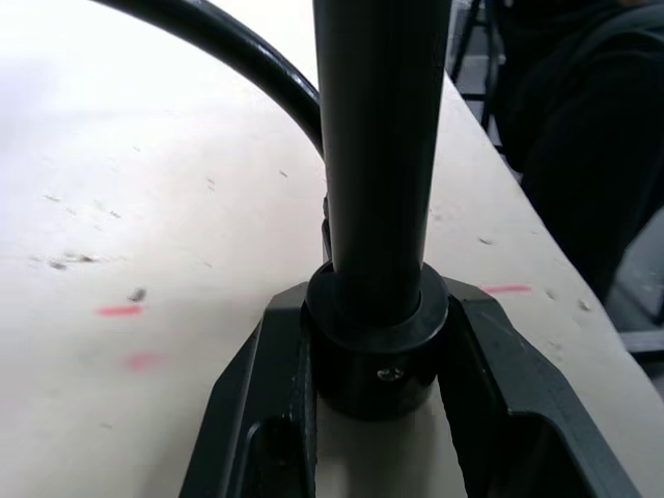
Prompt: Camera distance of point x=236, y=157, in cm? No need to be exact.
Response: It's about 17cm away.

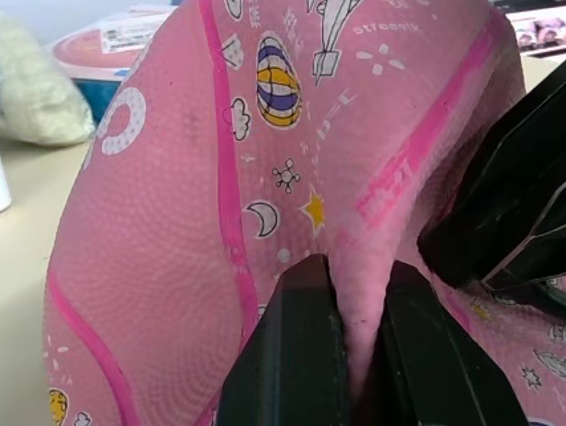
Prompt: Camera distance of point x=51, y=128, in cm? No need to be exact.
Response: It's about 39cm away.

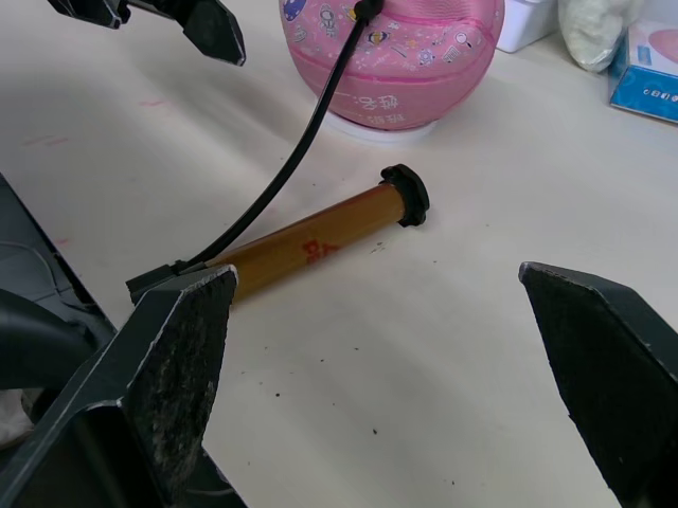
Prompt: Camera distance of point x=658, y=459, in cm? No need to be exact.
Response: It's about 6cm away.

